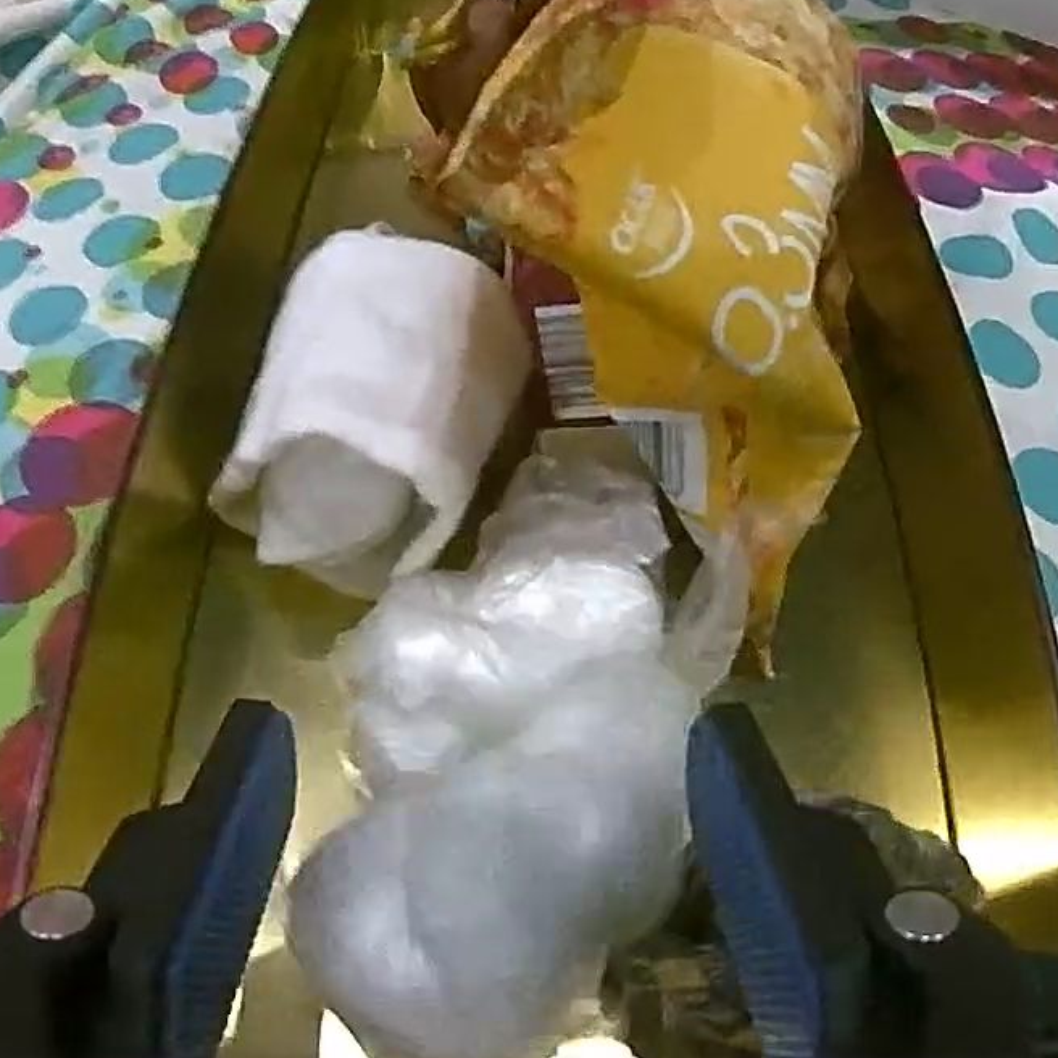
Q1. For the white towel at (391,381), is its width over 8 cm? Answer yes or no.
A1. No.

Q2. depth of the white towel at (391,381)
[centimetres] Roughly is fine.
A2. 16 cm.

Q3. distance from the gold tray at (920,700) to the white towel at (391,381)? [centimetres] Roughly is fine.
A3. 13 cm.

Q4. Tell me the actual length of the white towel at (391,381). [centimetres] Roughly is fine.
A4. 7 cm.

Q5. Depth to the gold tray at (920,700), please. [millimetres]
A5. 189 mm.

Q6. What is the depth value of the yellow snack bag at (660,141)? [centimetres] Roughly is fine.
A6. 14 cm.

